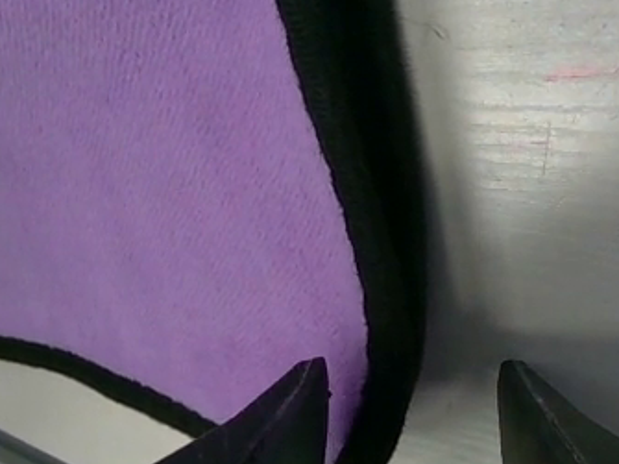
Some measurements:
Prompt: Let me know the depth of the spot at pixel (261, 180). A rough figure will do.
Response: It's 16 centimetres away.

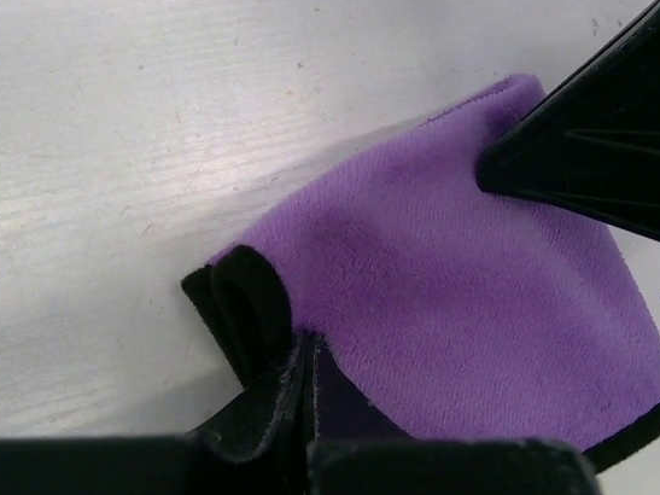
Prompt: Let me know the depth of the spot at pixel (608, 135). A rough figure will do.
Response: It's 13 centimetres away.

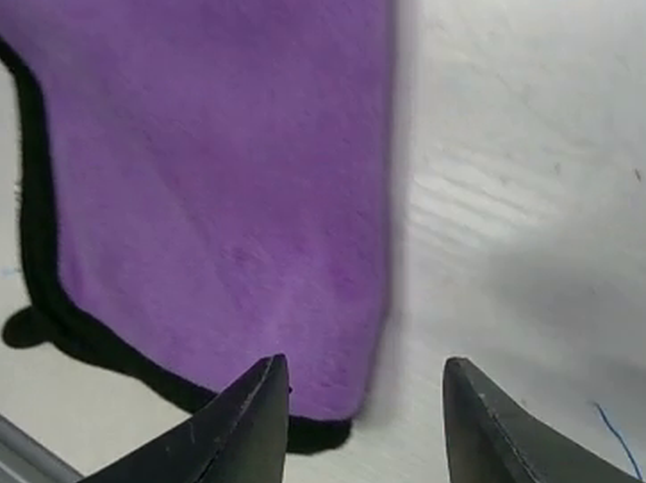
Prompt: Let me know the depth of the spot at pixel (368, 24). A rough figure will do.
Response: It's 18 centimetres away.

